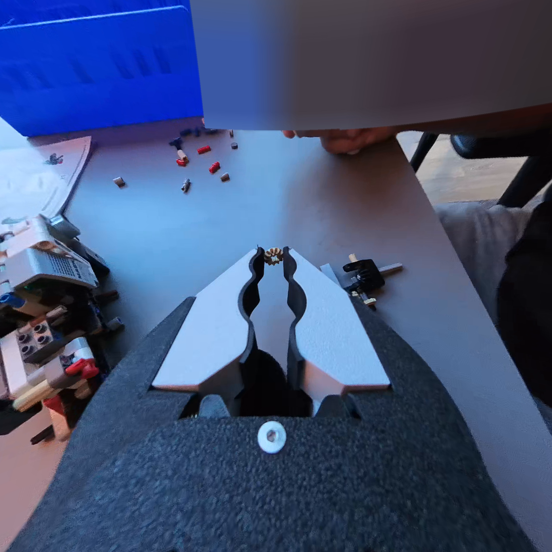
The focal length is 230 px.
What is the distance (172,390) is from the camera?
2.48 inches

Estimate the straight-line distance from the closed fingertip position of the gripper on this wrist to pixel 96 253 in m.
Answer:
0.167

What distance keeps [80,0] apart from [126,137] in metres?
0.240

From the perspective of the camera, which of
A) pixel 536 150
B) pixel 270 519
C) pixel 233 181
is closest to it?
pixel 270 519

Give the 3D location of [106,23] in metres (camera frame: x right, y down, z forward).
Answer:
(-0.167, -0.249, 0.228)

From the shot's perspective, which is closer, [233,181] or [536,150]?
[233,181]

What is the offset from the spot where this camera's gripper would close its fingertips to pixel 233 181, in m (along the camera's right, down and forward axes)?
(-0.047, -0.089, 0.100)

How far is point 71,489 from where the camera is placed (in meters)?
0.045

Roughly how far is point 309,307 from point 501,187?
1604mm

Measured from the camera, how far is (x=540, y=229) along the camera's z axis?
237 millimetres

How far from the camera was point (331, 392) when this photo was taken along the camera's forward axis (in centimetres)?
6.6

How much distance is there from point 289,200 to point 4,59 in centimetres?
33.8

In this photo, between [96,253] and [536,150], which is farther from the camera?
[536,150]

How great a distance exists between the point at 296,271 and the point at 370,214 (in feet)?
0.466

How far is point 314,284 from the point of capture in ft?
0.339

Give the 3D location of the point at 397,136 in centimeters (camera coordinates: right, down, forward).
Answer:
(70.9, -81.2, 135.2)

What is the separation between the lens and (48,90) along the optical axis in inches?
10.83

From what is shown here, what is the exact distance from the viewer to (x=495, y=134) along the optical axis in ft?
0.879

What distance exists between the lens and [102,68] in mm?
261

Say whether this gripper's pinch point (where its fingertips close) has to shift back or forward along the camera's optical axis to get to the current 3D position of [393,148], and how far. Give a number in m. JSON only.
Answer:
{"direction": "forward", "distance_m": 0.107}

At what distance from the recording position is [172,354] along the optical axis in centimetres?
7.2

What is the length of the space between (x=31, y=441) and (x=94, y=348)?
0.059 meters

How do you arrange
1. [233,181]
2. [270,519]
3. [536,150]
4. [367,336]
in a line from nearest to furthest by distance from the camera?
[270,519] < [367,336] < [233,181] < [536,150]

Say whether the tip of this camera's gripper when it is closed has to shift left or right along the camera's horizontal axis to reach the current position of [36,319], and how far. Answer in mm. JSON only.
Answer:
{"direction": "left", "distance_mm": 138}

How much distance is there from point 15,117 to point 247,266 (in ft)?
1.372

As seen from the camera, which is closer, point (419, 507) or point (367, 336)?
point (419, 507)

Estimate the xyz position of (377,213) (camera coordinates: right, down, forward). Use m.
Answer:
(0.095, -0.058, 0.217)
